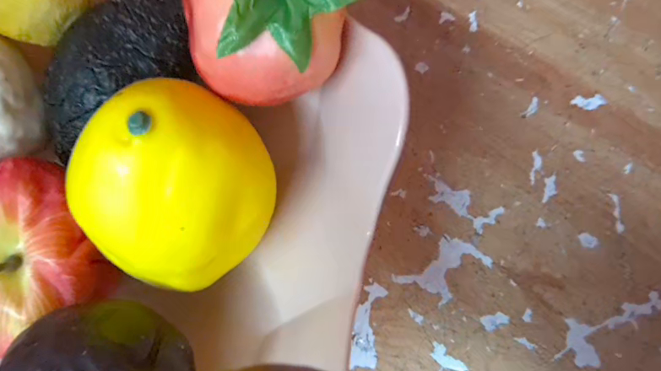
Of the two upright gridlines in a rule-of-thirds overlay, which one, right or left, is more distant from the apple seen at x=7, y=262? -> right
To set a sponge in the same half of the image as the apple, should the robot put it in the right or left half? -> left
